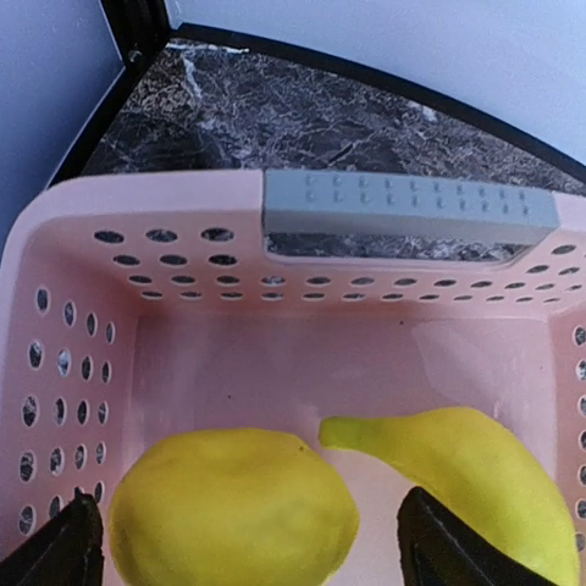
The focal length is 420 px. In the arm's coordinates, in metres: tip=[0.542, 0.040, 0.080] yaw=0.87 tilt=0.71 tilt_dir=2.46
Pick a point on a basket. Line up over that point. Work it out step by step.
Basket: pixel (150, 322)
Going straight down, the gripper lands at: (252, 516)
Offset right in the image ≈ -0.041 m
Offset up in the image ≈ 0.065 m
Image right, in the arm's axes = (cos(yaw), sin(yaw)) = (cos(0.87), sin(0.87)) = (0.645, 0.764)
Image up, in the arm's axes = (-sin(yaw), cos(yaw)) = (-0.764, 0.645)
Move = offset right × image right + offset up × image up = -0.041 × (0.645, 0.764) + 0.065 × (-0.764, 0.645) = (-0.076, 0.011) m
New position = tip + move = (0.542, 0.040) + (-0.076, 0.011) = (0.466, 0.051) m
Distance to move = √((-0.076)² + 0.011²) = 0.077 m
Lined up before the move (within 0.02 m)? 0.077 ≥ 0.02, so no
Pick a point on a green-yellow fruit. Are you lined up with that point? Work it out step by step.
Green-yellow fruit: pixel (221, 507)
Going straight down, the gripper lands at: (252, 516)
Offset right in the image ≈ -0.008 m
Offset up in the image ≈ 0.003 m
Image right, in the arm's axes = (cos(yaw), sin(yaw)) = (cos(0.87), sin(0.87)) = (0.645, 0.764)
Image up, in the arm's axes = (-sin(yaw), cos(yaw)) = (-0.764, 0.645)
Move = offset right × image right + offset up × image up = -0.008 × (0.645, 0.764) + 0.003 × (-0.764, 0.645) = (-0.007, -0.004) m
New position = tip + move = (0.542, 0.040) + (-0.007, -0.004) = (0.535, 0.036) m
Distance to move = √((-0.007)² + (-0.004)²) = 0.008 m
Lined up (within 0.02 m)? 0.008 < 0.02, so yes
